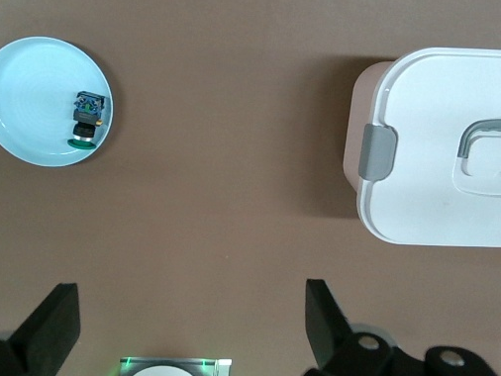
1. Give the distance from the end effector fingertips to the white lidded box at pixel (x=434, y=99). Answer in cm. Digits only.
37.1
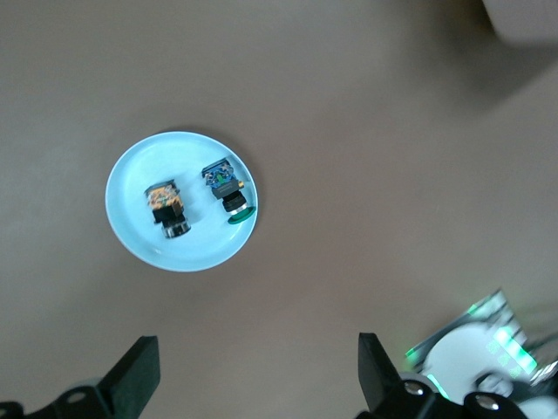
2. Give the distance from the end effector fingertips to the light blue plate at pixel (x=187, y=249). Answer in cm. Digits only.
31.9
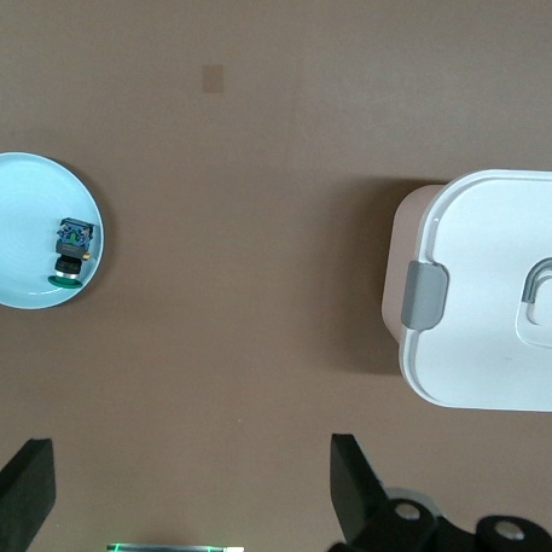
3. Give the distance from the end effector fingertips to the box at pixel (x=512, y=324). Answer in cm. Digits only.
40.2
